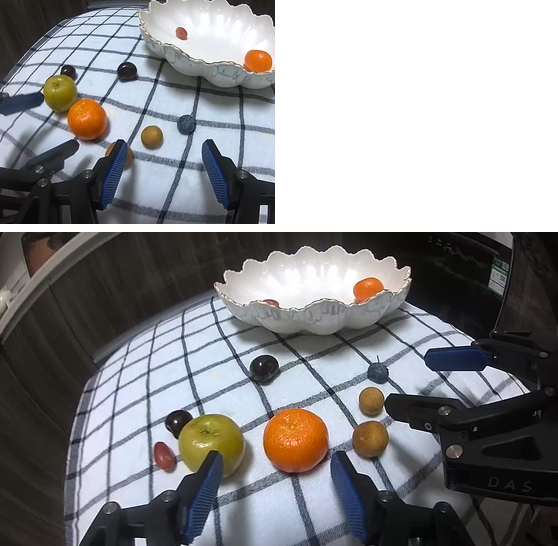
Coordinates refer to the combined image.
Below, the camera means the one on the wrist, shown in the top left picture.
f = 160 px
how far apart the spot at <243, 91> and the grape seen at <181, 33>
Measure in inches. 6.2 inches.
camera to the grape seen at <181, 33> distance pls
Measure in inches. 10.4 inches.
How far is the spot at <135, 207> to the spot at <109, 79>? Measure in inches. 6.9 inches.
